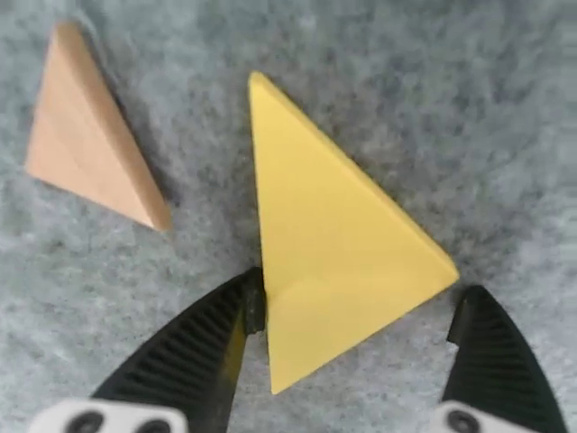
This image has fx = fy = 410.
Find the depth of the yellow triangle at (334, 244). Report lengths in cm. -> Estimated at 9.7 centimeters.
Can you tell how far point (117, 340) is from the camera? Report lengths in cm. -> The depth is 13.1 centimeters.
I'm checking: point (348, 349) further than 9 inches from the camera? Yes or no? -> No.
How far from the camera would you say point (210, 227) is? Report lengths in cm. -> Roughly 10.6 centimeters.
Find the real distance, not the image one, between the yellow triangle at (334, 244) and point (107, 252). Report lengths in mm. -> Roughly 63 millimeters.
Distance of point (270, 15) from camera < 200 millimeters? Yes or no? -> Yes.
